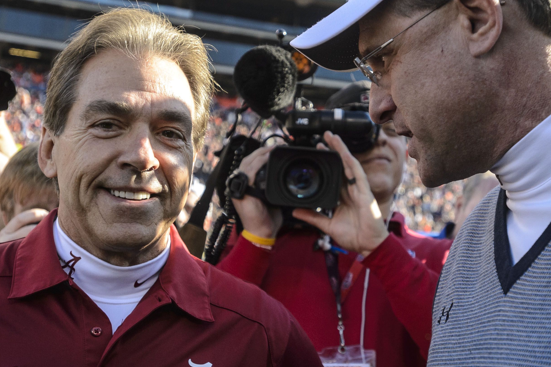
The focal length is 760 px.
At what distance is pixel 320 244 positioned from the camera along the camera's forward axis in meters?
2.60

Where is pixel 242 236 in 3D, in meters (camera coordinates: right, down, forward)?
(-0.11, 0.18, 2.57)

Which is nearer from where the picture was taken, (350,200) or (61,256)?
(61,256)

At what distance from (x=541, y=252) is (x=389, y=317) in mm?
1258

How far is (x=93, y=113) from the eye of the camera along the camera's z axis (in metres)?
1.86

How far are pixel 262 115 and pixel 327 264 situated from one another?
1.91 feet

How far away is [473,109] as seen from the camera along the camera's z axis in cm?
145

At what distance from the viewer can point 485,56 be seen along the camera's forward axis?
1.43m

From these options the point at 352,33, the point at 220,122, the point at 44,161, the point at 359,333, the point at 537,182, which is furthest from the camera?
the point at 220,122

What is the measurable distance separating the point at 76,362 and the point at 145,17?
0.92 m

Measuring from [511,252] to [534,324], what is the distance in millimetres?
203

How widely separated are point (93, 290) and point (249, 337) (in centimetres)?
38

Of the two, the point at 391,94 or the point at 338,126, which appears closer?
the point at 391,94

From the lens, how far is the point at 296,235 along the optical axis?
2.69 metres

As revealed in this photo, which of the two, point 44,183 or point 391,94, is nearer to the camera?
point 391,94

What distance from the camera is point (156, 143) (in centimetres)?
188

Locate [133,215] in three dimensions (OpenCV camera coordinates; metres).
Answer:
(-0.33, 0.07, 1.79)

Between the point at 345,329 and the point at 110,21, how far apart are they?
4.03 feet

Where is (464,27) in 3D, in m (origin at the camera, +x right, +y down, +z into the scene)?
(0.37, -0.31, 1.46)

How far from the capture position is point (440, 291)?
169cm

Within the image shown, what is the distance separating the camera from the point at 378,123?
1749 millimetres

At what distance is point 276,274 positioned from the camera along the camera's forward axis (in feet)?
8.58

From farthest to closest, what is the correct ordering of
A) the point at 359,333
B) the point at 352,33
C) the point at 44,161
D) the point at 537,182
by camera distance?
the point at 359,333 → the point at 44,161 → the point at 352,33 → the point at 537,182
